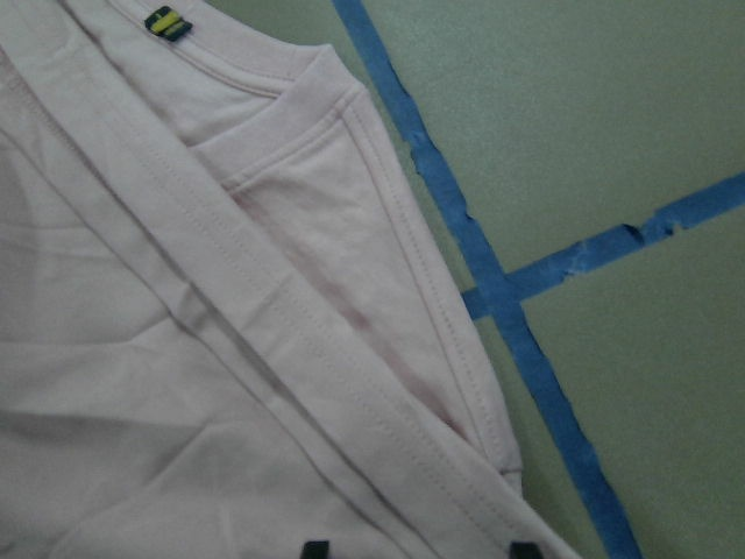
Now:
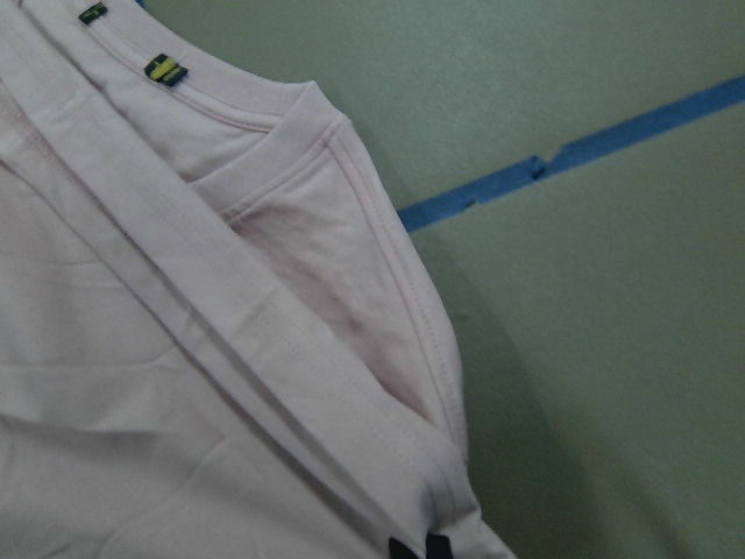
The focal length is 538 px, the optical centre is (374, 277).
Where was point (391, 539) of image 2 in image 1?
out of view
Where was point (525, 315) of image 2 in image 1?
out of view
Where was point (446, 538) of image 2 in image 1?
out of view
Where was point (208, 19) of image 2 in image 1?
out of view
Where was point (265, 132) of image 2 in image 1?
moved
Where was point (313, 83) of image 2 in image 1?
moved
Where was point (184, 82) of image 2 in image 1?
moved
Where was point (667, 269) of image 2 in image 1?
out of view
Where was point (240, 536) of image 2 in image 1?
out of view
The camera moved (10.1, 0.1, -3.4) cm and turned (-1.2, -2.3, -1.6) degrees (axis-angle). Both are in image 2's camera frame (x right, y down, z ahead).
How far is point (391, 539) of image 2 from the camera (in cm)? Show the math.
In image 1: out of view, so can't triangulate
Depth ~ 16.1 cm
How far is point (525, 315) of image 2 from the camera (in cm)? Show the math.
In image 1: out of view, so can't triangulate
Depth ~ 19.6 cm
